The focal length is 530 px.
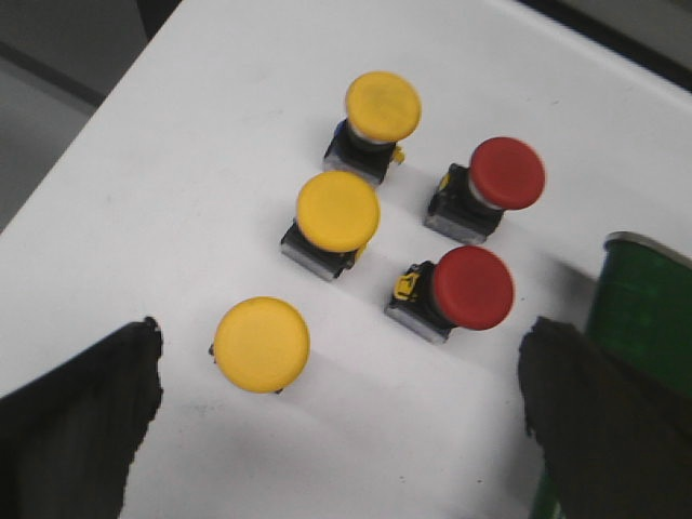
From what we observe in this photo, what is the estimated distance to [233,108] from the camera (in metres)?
0.319

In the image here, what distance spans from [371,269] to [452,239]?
0.055 metres

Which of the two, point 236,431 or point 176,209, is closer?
point 236,431

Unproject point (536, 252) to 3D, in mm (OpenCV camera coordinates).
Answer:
(117, 10, 328)

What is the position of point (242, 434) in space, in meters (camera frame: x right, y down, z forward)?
(-0.053, 0.101, 0.271)

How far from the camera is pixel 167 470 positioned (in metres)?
0.260

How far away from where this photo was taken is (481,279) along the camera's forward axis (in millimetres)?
237

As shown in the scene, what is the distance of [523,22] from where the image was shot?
378 mm

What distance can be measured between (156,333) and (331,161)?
0.211 metres

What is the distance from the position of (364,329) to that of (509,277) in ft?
0.301

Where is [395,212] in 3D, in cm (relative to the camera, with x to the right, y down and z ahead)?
(2.9, -1.4, 32.0)

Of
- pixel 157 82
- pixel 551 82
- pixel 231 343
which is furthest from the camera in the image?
pixel 551 82

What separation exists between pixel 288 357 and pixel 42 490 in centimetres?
14.8

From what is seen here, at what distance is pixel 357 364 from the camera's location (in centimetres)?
29.0

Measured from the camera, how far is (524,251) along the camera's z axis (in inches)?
12.88

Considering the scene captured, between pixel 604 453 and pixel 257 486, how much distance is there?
22.4 centimetres

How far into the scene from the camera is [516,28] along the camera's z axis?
1.231ft

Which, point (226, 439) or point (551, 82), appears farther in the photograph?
point (551, 82)

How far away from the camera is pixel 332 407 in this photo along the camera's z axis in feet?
0.925

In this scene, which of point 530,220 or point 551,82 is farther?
point 551,82

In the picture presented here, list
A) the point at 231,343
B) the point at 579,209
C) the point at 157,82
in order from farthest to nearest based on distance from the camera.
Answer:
the point at 579,209 > the point at 157,82 > the point at 231,343

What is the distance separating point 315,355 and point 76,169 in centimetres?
16.5

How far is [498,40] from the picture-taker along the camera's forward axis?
0.369m
